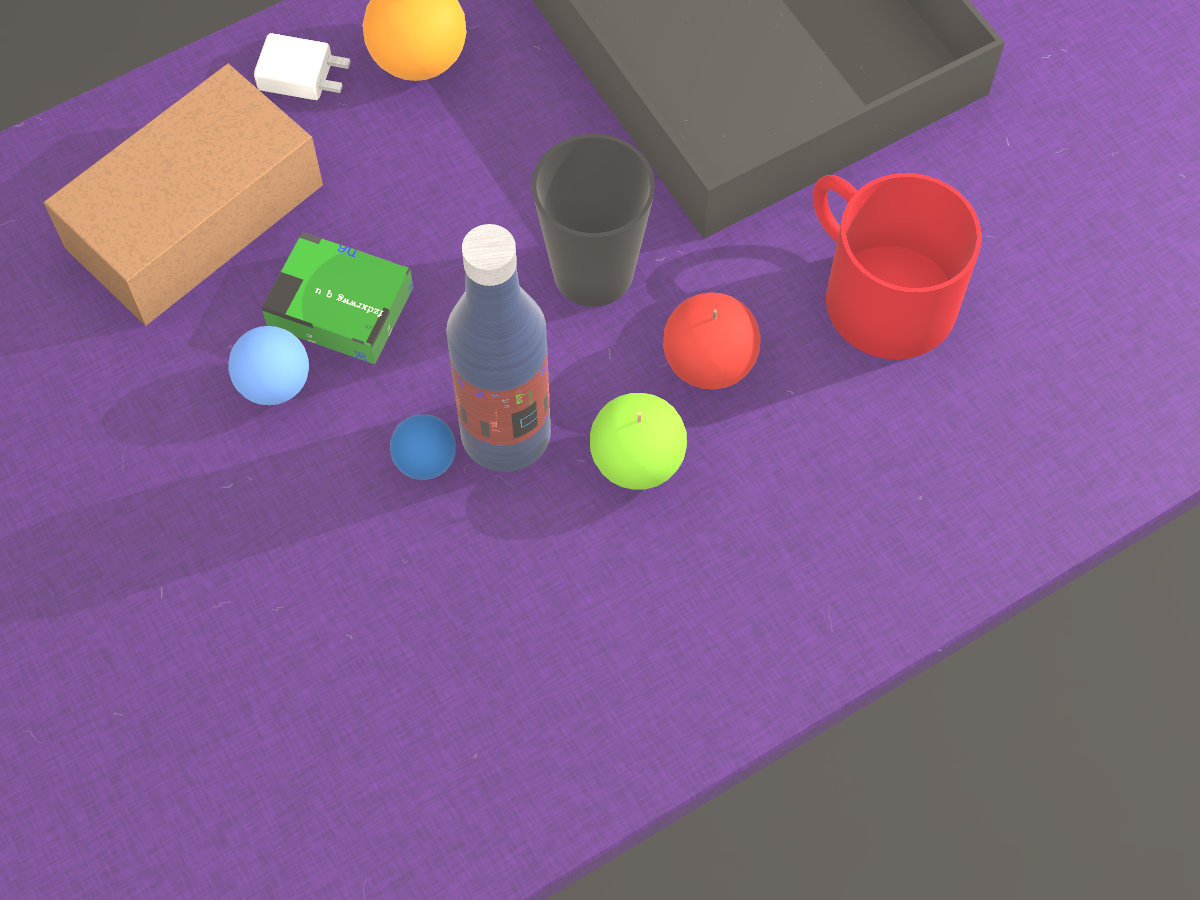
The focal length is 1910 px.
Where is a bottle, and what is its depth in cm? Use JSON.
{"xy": [498, 357], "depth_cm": 112.8}
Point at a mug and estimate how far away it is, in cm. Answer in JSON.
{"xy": [902, 251], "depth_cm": 133.1}
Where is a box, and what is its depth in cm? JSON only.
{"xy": [338, 297], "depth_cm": 128.6}
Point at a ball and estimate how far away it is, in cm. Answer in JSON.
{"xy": [422, 447], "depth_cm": 122.3}
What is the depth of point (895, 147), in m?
1.374
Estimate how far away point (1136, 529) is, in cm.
124.5
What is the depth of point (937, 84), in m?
1.338
